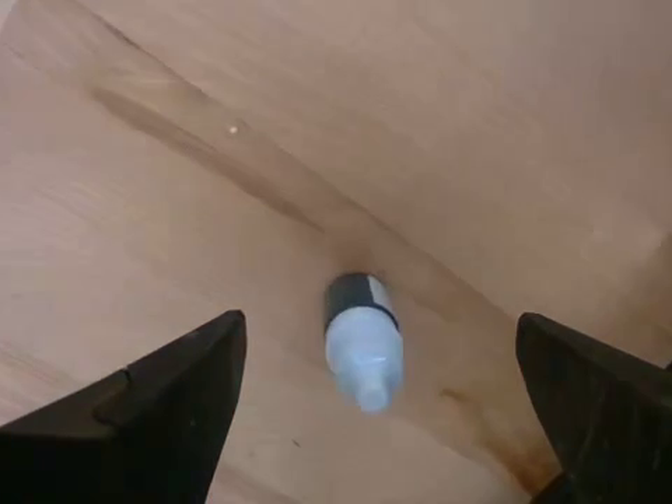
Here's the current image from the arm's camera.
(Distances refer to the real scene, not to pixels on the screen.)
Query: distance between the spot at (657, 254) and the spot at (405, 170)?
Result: Looks like 7.9 centimeters.
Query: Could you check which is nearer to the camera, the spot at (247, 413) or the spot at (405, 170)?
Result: The nearer one is the spot at (405, 170).
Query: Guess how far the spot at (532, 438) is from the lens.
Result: It's 14.7 centimeters away.
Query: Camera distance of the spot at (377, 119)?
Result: It's 12.0 centimeters away.
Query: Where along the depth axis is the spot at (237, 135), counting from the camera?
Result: Roughly 12.1 centimeters.
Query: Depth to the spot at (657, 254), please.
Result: I'd say 12.9 centimeters.
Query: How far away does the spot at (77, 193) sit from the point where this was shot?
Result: Roughly 12.5 centimeters from the viewpoint.
